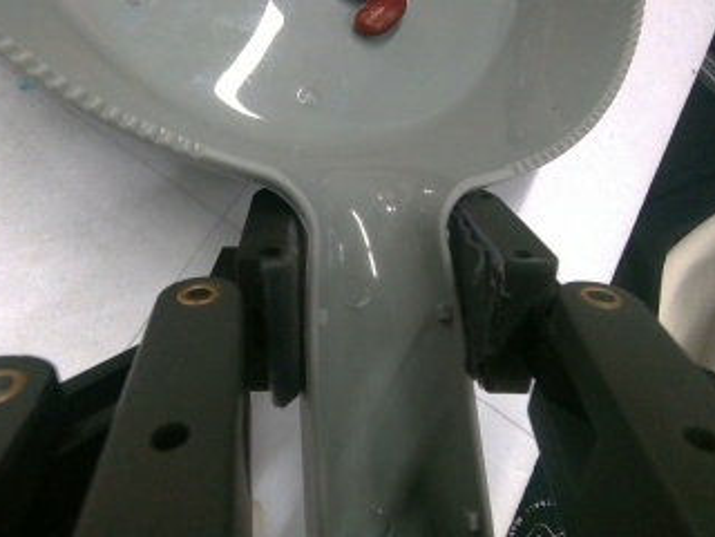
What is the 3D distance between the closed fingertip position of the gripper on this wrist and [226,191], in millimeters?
35

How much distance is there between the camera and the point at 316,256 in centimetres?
8.7

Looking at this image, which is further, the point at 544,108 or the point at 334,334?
the point at 544,108

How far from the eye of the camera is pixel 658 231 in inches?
11.39

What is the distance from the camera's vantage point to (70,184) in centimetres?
10.1

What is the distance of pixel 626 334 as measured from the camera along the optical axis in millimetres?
69

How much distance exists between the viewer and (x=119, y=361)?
0.072 metres

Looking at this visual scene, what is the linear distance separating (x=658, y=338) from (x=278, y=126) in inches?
3.34

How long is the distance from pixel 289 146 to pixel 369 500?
7.5cm

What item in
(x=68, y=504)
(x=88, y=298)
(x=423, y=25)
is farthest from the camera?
(x=423, y=25)

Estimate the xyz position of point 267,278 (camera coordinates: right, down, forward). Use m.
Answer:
(-0.014, 0.002, 0.074)

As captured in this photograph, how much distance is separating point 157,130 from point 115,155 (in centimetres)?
3.6

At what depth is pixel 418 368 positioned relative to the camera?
0.084m

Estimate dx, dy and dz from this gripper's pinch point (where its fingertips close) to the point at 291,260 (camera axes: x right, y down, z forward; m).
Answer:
(-0.011, 0.003, -0.030)

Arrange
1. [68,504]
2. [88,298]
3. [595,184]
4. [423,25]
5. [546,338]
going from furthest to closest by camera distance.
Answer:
[595,184], [423,25], [88,298], [546,338], [68,504]

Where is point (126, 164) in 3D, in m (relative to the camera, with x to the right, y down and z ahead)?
(-0.052, -0.023, 0.106)

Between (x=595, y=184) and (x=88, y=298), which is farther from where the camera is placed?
(x=595, y=184)

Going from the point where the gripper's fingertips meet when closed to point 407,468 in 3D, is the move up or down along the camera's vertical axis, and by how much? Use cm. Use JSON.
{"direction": "down", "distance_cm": 3.6}

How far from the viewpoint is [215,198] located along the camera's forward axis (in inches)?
4.44

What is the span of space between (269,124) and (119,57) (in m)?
0.034

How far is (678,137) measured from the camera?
319 millimetres

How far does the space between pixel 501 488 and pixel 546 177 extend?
91mm

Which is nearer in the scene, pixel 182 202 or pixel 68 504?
pixel 68 504

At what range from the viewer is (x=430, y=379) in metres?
0.083

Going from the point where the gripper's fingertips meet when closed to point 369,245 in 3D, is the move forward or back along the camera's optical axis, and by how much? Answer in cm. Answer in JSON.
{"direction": "back", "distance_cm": 1.8}

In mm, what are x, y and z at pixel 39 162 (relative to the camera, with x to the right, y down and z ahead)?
(-68, -23, 100)

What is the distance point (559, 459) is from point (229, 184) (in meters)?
0.087
